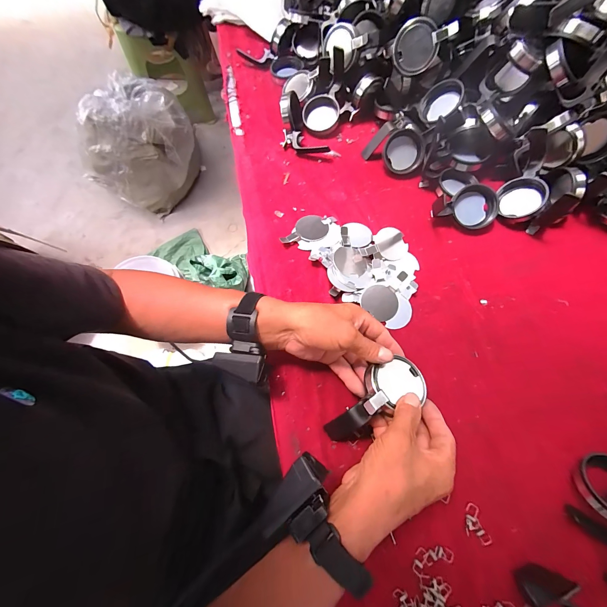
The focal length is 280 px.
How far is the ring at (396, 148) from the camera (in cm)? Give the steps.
Edge pixels: (402, 113), (365, 160)
Real span ≈ 11.0 cm
Apparent span = √((402 − 365)² + (160 − 113)²) = 60 px
Distance = focal length × real span ÷ apparent span = 280 × 11.0 ÷ 60 = 51.3 cm
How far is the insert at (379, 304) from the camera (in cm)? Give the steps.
Edge pixels: (365, 289), (395, 314)
Real span ≈ 5.9 cm
Apparent span = √((395 − 365)² + (314 − 289)²) = 39 px
Distance = focal length × real span ÷ apparent span = 280 × 5.9 ÷ 39 = 42.4 cm
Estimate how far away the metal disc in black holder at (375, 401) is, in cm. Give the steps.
Edge pixels: (324, 426), (423, 376)
Real span ≈ 13.2 cm
Apparent span = √((423 − 324)² + (426 − 376)²) = 111 px
Distance = focal length × real span ÷ apparent span = 280 × 13.2 ÷ 111 = 33.3 cm
